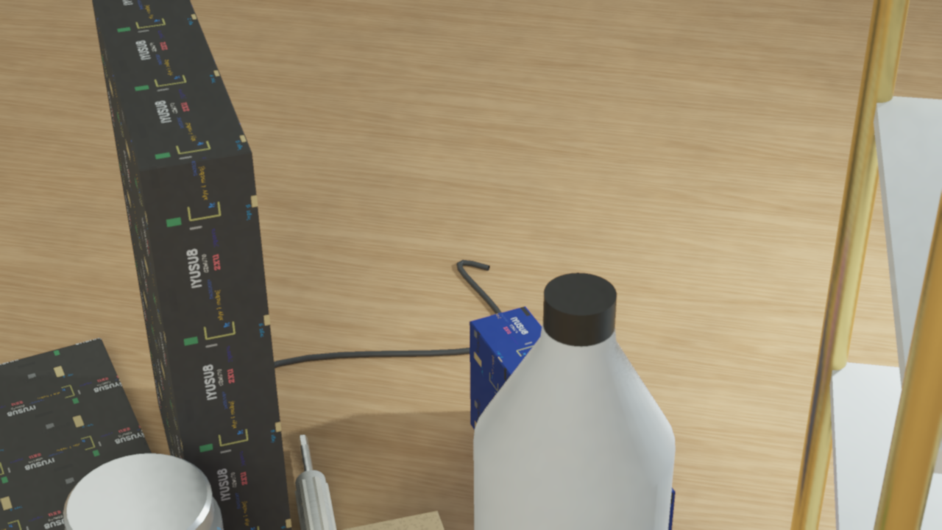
1. From the camera's point of view, how much farther is the spot at x=351, y=82 than the spot at x=330, y=398?
1.3 feet
2. From the camera's point of view, how much farther is the spot at x=90, y=85 than the spot at x=338, y=363?
1.2 feet
3. From the camera's point of view, how much farther is the spot at x=550, y=29 than the spot at x=264, y=227?
1.0 feet
4. Could you estimate how far the spot at x=883, y=164 is from the camera?
2.1 feet
